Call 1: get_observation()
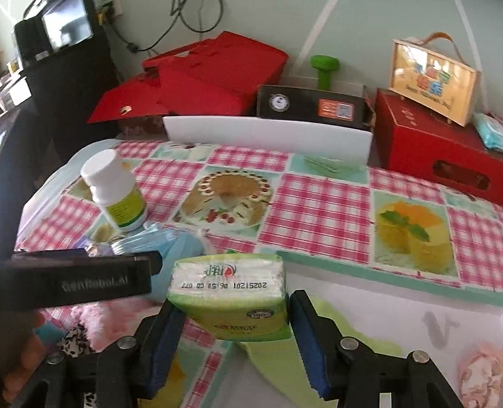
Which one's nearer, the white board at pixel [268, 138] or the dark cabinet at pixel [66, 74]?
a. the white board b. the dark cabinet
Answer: a. the white board
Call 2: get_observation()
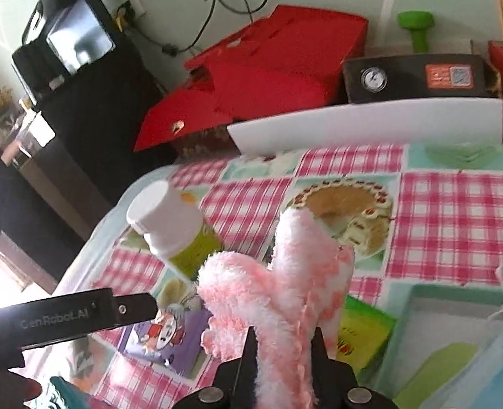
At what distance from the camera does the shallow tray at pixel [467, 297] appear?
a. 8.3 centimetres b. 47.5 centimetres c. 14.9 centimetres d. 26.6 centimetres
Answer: c. 14.9 centimetres
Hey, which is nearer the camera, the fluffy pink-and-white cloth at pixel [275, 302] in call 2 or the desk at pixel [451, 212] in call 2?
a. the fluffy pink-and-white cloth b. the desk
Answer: a. the fluffy pink-and-white cloth
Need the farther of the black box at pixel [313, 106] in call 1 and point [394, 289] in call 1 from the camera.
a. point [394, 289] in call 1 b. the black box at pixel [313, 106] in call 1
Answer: b. the black box at pixel [313, 106] in call 1
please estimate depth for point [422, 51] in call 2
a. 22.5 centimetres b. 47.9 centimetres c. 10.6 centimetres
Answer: b. 47.9 centimetres
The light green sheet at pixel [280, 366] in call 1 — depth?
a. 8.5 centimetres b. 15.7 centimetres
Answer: b. 15.7 centimetres
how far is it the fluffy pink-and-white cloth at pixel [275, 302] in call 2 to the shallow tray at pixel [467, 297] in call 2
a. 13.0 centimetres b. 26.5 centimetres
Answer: a. 13.0 centimetres
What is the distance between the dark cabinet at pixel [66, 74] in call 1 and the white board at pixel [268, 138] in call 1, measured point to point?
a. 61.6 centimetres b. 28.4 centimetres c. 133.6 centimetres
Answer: a. 61.6 centimetres
